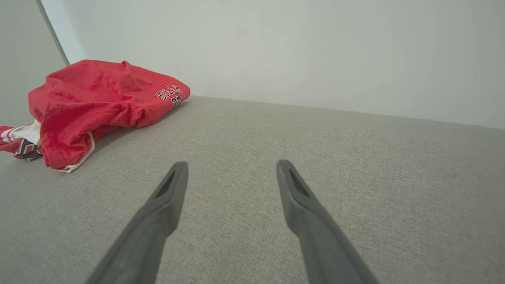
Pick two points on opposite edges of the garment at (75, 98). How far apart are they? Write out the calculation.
Physical size ≈ 12.3 cm
Endpoints: (59, 70), (99, 138)
Apparent size = √((99 − 59)² + (138 − 70)²) = 79 px
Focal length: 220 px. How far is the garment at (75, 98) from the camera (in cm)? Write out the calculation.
Distance = focal length × physical size / apparent size = 220 × 12.3 / 79 = 34.3 cm
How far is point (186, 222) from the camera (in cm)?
20.1
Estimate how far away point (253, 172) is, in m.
0.24
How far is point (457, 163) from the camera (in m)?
0.21
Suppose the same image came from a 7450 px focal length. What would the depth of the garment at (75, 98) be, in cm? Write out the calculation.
Distance = focal length × physical size / apparent size = 7450 × 12.3 / 79 = 1159.9 cm
